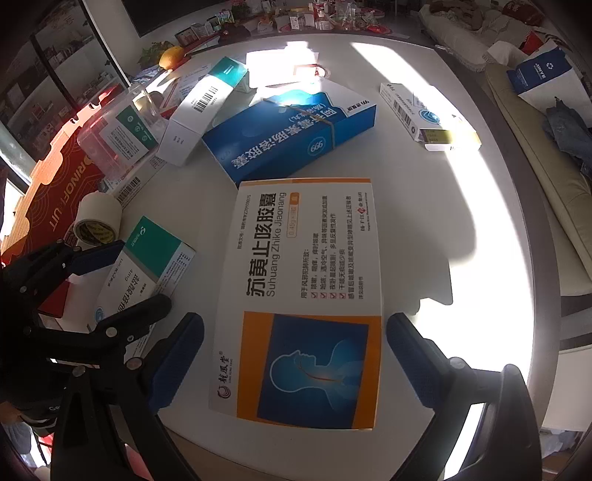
Which has the lower depth value, the orange-and-white Suhuang Zhike box seen at (307, 296) or pixel (415, 284)? Reply in plain English.
The orange-and-white Suhuang Zhike box seen at (307, 296) is nearer.
Which has the lower depth value, pixel (118, 316) or pixel (432, 90)? Reply in plain English.
Pixel (118, 316) is nearer.
Which has the lower depth value, pixel (121, 225) or pixel (292, 367)? Reply in plain English.
Pixel (292, 367) is nearer.
How distant is pixel (292, 367) from pixel (432, 90)? Reply in plain English.
Somewhere around 0.292m.
depth of pixel (466, 312)
Reply in plain English.
Estimated at 0.108m.
Say the depth of pixel (488, 231). Reply in plain English.
Pixel (488, 231) sits about 0.124m away.
